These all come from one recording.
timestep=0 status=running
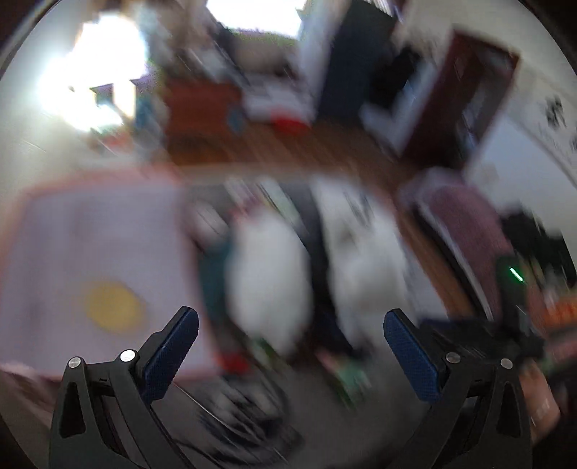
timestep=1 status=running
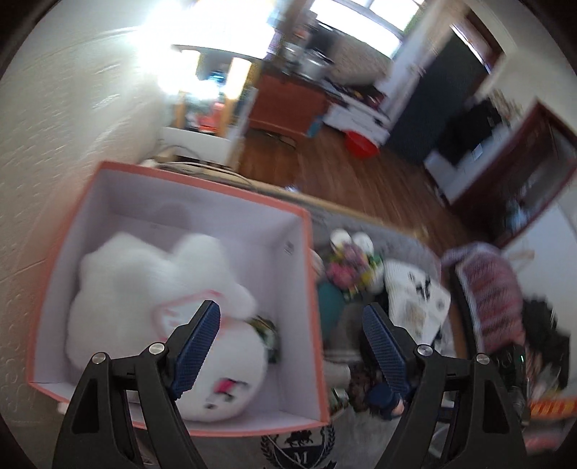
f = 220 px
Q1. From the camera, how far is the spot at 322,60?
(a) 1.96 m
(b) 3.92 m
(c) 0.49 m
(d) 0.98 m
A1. d

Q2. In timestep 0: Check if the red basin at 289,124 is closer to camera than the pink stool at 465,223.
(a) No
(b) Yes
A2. a

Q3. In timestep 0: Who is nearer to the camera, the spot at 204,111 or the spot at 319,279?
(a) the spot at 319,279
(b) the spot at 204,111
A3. a

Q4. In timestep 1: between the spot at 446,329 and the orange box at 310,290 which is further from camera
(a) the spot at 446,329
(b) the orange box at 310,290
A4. a

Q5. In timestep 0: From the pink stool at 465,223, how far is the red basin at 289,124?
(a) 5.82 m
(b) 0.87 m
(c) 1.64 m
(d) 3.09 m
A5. c

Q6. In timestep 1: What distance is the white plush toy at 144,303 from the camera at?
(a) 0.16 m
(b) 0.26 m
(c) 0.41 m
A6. a

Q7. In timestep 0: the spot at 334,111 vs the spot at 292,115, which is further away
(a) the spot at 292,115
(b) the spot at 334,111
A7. b

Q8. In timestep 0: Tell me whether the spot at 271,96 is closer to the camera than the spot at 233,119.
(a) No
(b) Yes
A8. a

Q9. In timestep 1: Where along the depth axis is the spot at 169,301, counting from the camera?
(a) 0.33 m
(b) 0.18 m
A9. b

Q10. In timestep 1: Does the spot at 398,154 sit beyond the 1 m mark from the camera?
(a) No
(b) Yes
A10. b

